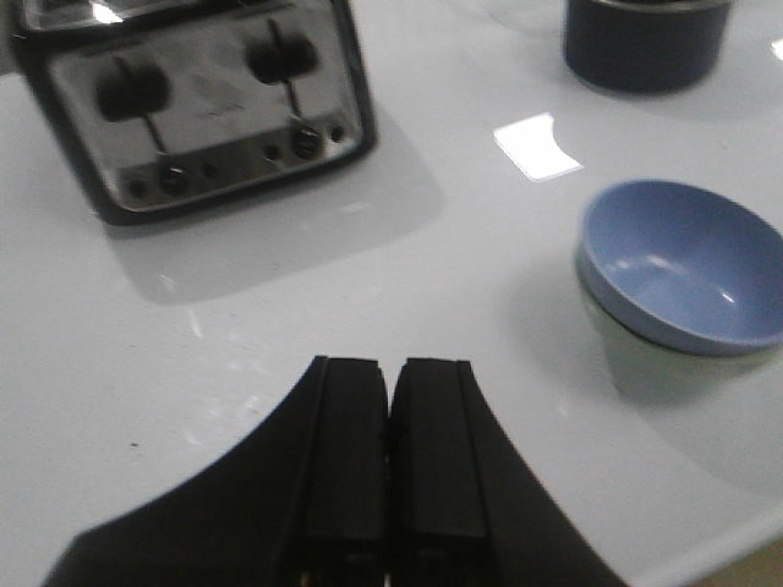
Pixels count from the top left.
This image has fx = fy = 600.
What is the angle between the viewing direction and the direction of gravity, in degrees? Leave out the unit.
42
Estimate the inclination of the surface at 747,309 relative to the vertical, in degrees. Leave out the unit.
35
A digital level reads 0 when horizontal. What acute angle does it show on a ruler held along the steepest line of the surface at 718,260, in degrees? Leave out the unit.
52
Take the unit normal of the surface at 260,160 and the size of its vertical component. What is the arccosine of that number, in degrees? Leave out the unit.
66
